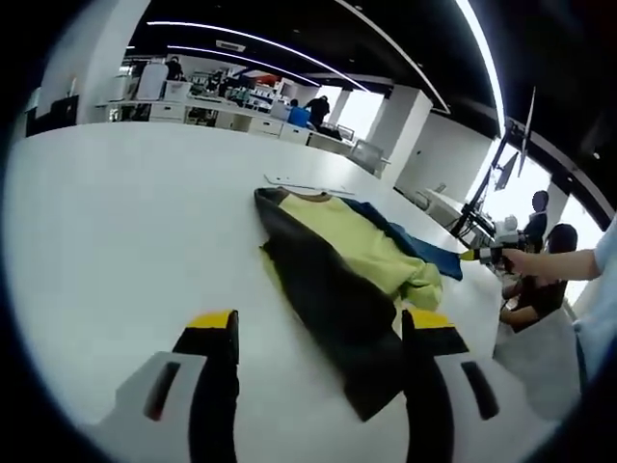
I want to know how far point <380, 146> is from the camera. Its depth is about 411.4 cm.
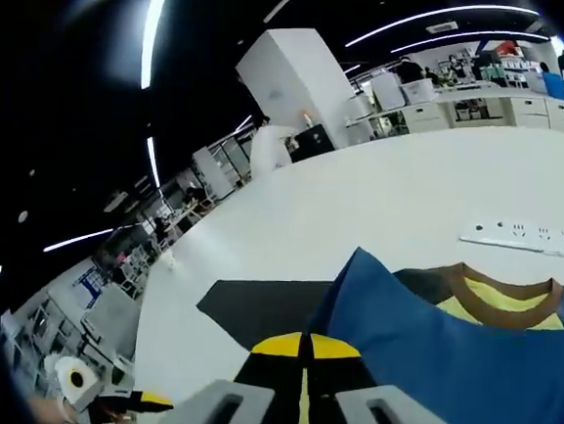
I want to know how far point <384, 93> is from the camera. Its depth is about 163.4 cm.
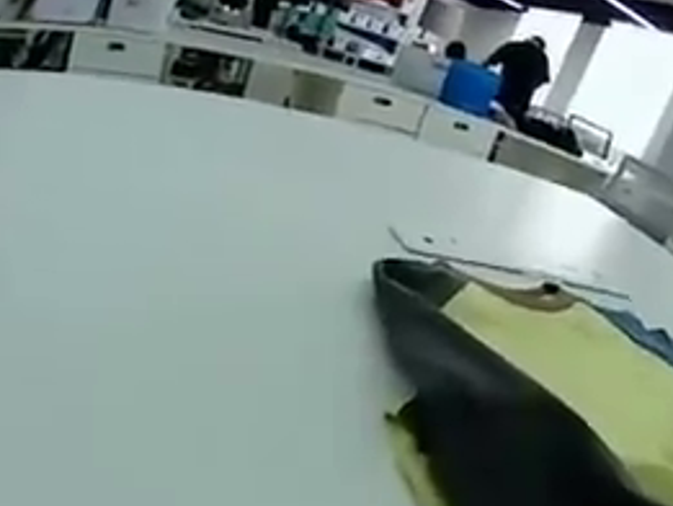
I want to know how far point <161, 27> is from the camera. Its depth is about 205.3 cm.
